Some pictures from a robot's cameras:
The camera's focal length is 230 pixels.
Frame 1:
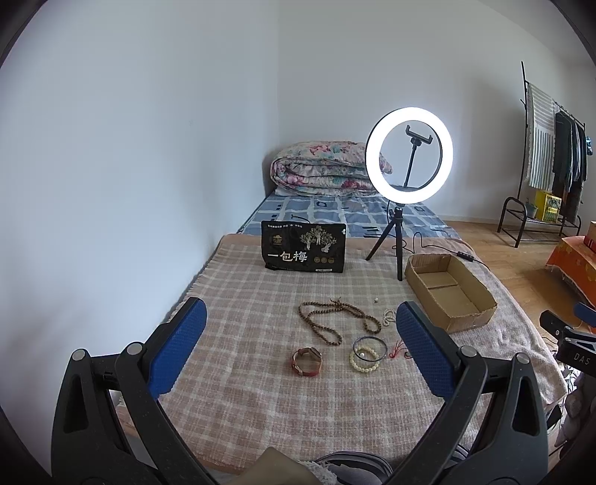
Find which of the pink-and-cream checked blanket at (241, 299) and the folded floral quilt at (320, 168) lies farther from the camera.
The folded floral quilt sits farther back.
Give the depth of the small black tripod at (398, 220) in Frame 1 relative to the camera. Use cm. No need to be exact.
I'd estimate 61 cm.
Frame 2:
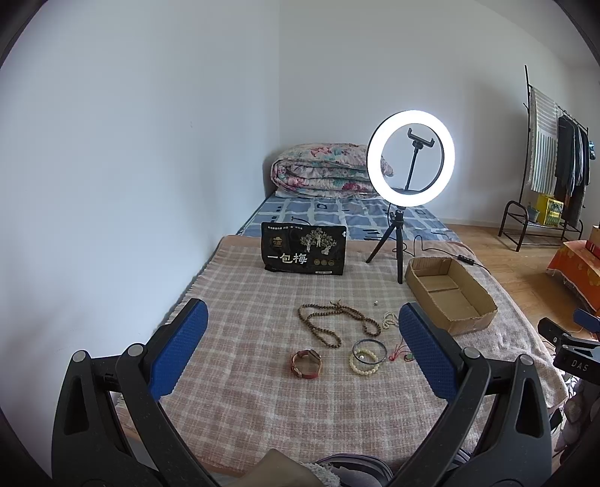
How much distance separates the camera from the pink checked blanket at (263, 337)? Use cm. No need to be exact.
Its depth is about 44 cm.
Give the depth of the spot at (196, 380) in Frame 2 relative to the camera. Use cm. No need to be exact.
Close to 33 cm.
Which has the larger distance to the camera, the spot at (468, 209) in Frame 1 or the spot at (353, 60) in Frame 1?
My answer is the spot at (468, 209) in Frame 1.
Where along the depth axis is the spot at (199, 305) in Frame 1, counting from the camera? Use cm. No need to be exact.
The camera is 10 cm from the spot at (199, 305) in Frame 1.
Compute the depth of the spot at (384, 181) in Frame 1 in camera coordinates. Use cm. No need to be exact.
It's about 54 cm away.
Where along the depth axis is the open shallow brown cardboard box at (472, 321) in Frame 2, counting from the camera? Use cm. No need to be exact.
37 cm.
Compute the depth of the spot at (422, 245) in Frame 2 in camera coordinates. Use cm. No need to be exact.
Roughly 80 cm from the viewpoint.
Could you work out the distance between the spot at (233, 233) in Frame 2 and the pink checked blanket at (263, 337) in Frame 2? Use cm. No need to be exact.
Looks like 59 cm.
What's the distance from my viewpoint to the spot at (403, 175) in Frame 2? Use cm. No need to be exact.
178 cm from the camera.
